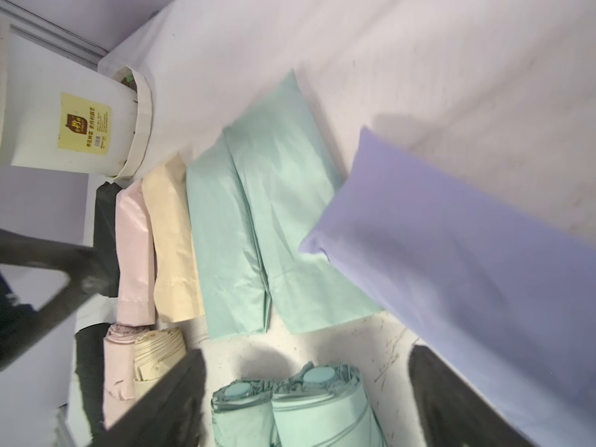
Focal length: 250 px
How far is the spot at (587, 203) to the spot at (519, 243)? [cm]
~3.1 centimeters.
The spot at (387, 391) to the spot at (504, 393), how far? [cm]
~6.2 centimeters.
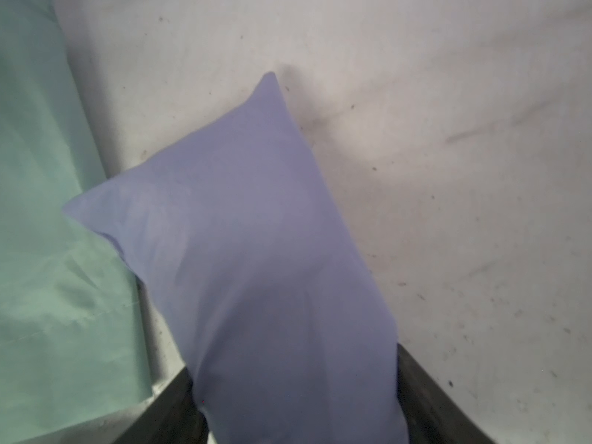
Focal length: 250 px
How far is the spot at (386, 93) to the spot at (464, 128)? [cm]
~3.6 centimeters.
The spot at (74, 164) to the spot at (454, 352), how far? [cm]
~17.7 centimeters.
